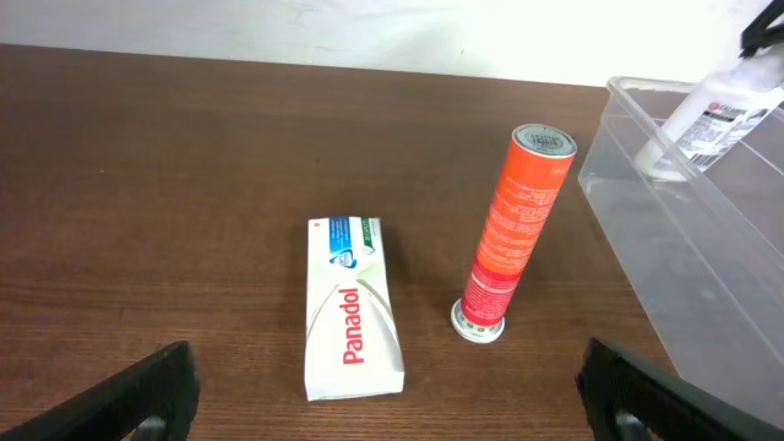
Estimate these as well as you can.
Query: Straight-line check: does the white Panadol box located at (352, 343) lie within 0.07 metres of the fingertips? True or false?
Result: false
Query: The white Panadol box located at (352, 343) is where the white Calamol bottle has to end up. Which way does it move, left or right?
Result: left
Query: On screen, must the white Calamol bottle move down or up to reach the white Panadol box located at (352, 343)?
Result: down
